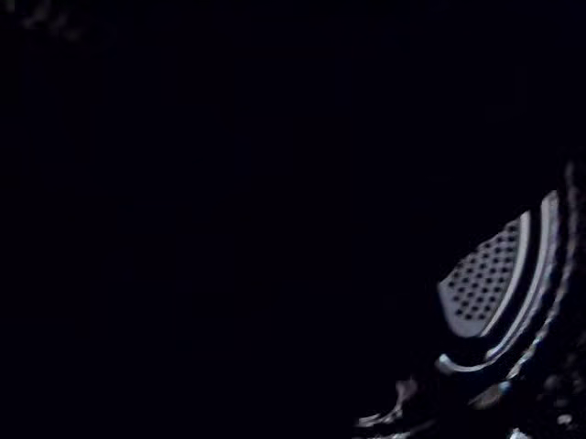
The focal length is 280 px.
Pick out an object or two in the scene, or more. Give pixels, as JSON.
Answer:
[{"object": "dark drum", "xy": [482, 279]}]

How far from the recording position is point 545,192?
10.4cm

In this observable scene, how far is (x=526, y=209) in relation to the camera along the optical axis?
90 millimetres
